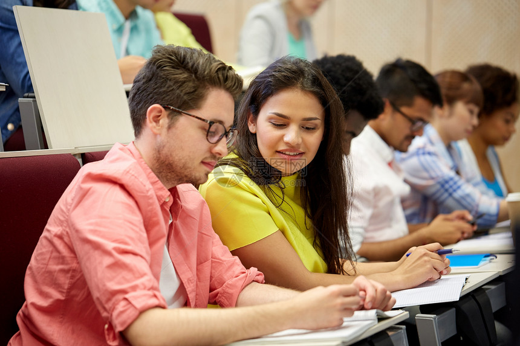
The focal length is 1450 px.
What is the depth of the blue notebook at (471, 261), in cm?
321.7
